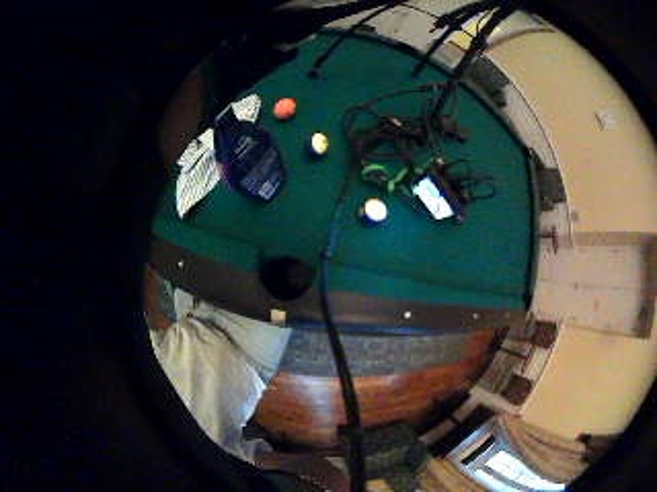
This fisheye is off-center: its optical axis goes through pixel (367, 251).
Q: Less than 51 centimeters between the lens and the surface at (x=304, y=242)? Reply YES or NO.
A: YES
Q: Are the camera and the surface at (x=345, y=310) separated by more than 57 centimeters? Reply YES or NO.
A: NO
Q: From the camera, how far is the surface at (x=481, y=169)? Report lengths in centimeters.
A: 54.2
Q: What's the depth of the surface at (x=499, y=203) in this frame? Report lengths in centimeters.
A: 58.2
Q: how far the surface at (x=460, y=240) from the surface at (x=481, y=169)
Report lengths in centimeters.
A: 39.3
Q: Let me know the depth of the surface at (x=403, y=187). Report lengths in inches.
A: 16.0
